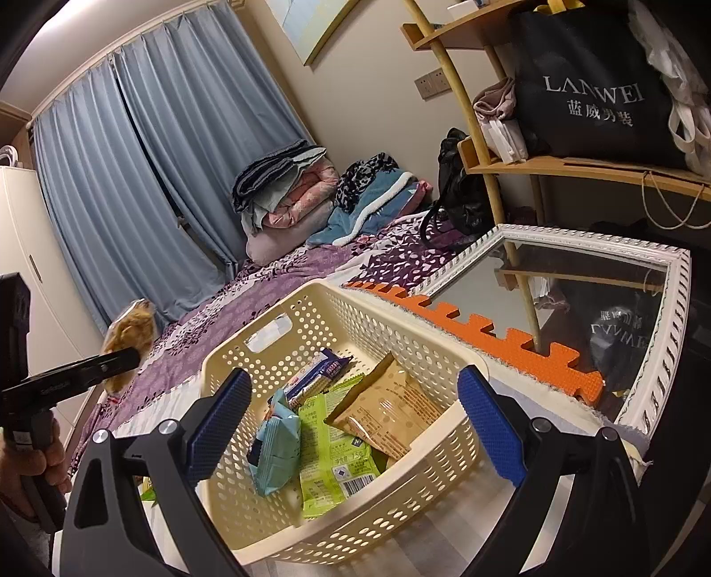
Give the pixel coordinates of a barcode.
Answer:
(359, 484)

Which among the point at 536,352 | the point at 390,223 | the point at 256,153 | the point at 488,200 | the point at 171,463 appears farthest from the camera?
the point at 256,153

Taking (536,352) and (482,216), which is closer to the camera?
(536,352)

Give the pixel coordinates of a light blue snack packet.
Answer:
(275, 444)

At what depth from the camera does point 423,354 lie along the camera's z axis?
0.616 ft

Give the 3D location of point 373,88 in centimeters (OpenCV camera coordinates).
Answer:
(8.3, -89.8, 95.5)

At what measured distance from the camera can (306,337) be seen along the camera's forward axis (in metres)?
0.37

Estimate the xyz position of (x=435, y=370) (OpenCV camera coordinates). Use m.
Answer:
(0.057, 0.055, 0.184)

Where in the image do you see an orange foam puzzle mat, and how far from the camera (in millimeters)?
(484,337), 279 millimeters

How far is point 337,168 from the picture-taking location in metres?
1.65

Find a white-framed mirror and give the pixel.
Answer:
(666,337)

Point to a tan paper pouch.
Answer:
[382,408]

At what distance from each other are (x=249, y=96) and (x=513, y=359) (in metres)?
1.98

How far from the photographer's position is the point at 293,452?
18.9 centimetres

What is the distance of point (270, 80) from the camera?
1.33m

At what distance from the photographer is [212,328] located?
1.04 m

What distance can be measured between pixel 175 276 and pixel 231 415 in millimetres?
1682

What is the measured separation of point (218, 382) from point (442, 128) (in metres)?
1.02

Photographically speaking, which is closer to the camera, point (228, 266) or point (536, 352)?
point (536, 352)

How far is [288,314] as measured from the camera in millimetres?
354

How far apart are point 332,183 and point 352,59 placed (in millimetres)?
664

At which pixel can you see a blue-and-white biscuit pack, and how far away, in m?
(317, 377), 0.319 m

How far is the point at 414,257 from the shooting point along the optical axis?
2.477 feet
